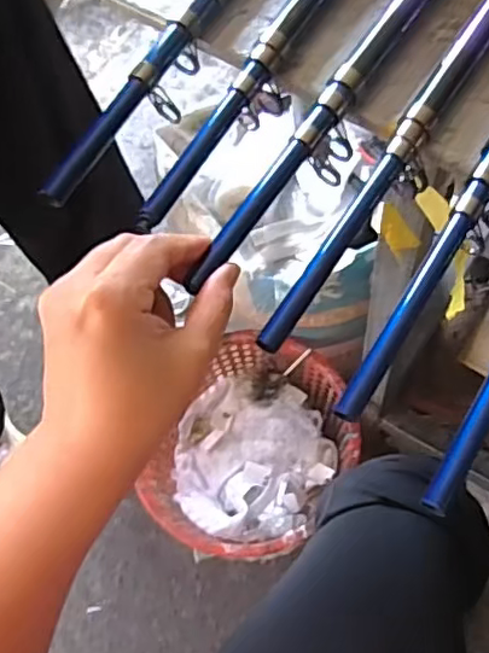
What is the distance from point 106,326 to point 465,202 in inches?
7.28

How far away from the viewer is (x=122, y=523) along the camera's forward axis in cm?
109.9

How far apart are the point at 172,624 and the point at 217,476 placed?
26.0 cm

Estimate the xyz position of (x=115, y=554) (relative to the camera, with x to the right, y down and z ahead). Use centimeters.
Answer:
(-19.2, 35.1, 108.5)

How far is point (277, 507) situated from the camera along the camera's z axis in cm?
90.4

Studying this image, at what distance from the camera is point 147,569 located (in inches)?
42.17

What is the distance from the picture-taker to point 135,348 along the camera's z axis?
0.998 ft

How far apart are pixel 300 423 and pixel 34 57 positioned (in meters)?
0.528

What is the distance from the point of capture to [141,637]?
1028 millimetres

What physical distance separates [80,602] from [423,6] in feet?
3.128

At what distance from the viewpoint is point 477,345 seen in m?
1.020

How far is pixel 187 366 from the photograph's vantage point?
318 mm

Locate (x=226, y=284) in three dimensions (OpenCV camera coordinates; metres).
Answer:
(-0.007, -0.020, 0.339)

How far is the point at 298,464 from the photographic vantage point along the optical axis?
3.003 ft

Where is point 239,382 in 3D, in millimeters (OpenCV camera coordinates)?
(-2, 80, 995)

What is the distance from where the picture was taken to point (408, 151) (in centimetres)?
35.9
